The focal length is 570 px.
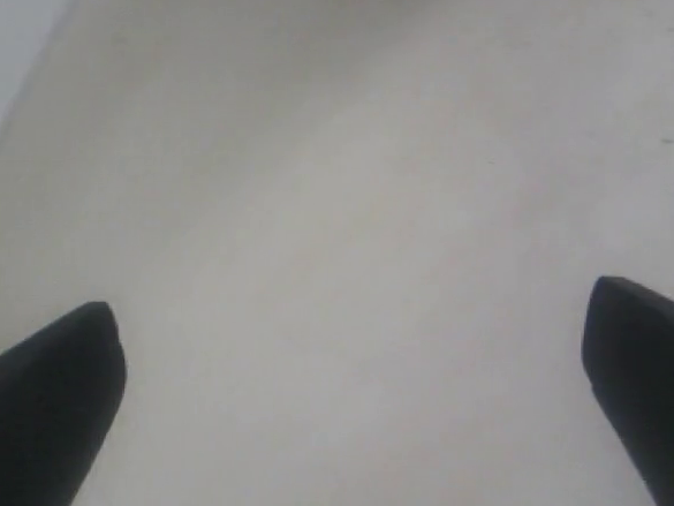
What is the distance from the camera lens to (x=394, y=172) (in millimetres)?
377

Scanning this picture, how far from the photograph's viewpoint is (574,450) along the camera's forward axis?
0.357 meters

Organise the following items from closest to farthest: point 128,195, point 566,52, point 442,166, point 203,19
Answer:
point 566,52
point 442,166
point 203,19
point 128,195

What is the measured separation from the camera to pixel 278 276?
437 millimetres

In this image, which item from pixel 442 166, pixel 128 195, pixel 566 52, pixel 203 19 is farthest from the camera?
pixel 128 195

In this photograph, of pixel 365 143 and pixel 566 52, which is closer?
pixel 566 52

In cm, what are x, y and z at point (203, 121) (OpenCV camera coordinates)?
(-10.6, -10.5, 44.8)

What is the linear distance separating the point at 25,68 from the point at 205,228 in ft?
0.758

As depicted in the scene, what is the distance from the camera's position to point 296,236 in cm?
42.3

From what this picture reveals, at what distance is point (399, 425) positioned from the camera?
410 millimetres

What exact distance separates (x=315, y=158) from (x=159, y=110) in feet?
0.505

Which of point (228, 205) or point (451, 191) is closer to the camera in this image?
point (451, 191)

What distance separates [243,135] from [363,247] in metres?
0.129

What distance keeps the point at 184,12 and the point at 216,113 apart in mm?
84

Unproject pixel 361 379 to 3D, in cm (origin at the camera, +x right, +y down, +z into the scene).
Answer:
(1.8, 9.2, 41.8)

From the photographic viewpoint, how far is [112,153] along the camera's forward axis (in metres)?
0.501

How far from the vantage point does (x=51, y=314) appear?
57.2 centimetres

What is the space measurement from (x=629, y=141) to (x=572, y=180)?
0.036 metres

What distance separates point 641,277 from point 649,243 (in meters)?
0.019

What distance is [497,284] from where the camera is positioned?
35.9 cm

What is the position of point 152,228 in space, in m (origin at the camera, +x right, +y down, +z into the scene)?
(-0.159, -0.021, 0.492)

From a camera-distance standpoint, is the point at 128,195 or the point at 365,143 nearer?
the point at 365,143

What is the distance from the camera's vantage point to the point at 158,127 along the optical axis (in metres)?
0.471
